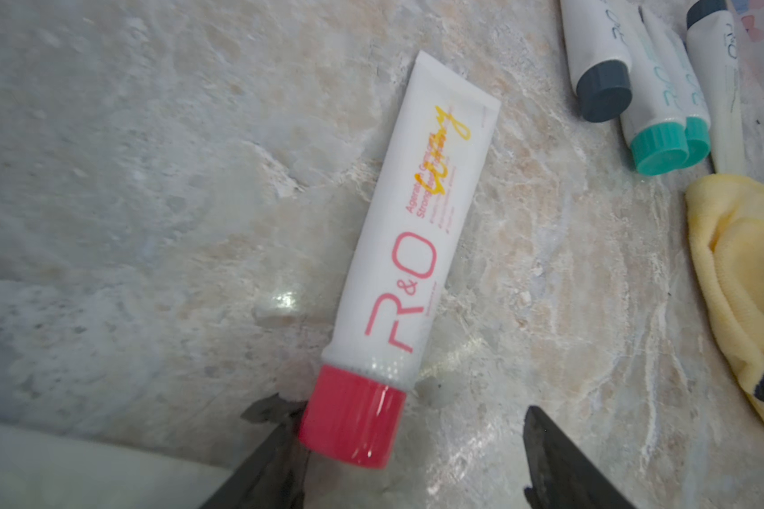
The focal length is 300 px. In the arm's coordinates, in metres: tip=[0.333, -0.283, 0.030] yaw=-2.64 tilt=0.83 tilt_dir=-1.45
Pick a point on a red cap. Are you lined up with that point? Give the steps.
Red cap: pixel (352, 416)
Going straight down, the gripper lands at: (402, 404)
Offset right in the image ~ -0.023 m
Offset up in the image ~ 0.002 m
Image right, in the arm's axes = (cos(yaw), sin(yaw)) = (cos(-2.64), sin(-2.64)) = (-0.877, -0.481)
Image up, in the arm's axes = (-sin(yaw), cos(yaw)) = (0.481, -0.877)
Move = offset right * image right + offset up * image up = -0.023 * (-0.877, -0.481) + 0.002 * (0.481, -0.877) = (0.021, 0.009) m
New position = tip + move = (0.333, -0.283) + (0.021, 0.009) = (0.354, -0.274) m
Distance to move = sqrt(0.021**2 + 0.009**2) = 0.023 m
Lined up (within 0.02 m)? 0.023 >= 0.02, so no
